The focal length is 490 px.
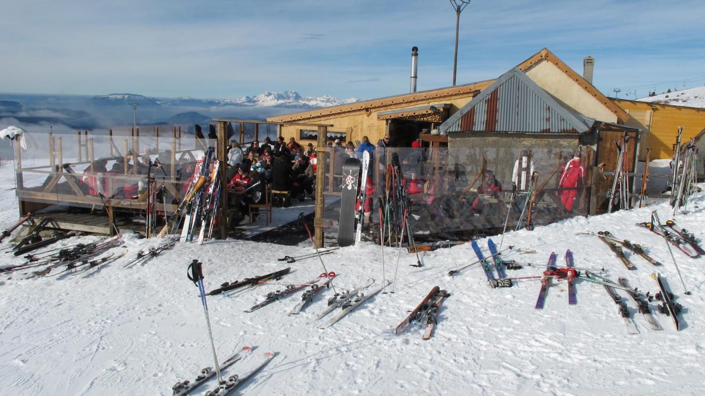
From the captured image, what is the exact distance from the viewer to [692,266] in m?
6.80

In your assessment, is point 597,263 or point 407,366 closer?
point 407,366

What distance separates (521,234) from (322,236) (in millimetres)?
3429

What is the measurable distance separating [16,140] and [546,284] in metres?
11.8

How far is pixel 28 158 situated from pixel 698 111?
28.3m

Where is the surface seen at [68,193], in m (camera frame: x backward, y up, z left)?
(-10.77, 0.09, 6.28)

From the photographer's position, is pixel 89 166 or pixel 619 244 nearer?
pixel 619 244

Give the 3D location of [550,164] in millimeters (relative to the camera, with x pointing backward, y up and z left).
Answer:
(-9484, 659, -3860)

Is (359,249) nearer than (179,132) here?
Yes

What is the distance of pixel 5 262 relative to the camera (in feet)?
29.5

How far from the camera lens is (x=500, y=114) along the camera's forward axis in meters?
12.3

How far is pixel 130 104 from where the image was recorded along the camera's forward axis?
4441cm

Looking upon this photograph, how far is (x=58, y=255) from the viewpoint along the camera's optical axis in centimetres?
881

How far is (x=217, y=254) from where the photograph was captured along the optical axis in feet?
27.1

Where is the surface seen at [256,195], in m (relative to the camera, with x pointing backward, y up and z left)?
(-10.79, 0.06, 2.12)

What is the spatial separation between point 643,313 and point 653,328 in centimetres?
29

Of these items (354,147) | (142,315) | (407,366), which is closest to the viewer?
(407,366)

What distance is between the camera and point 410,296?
6309 mm

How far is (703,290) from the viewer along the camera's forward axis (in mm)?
6105

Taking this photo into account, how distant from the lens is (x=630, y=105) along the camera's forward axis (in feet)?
78.5

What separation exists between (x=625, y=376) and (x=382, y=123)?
13314 millimetres

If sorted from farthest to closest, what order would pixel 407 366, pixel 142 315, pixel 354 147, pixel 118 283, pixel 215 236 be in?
pixel 354 147 → pixel 215 236 → pixel 118 283 → pixel 142 315 → pixel 407 366

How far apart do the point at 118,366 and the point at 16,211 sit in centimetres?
1121
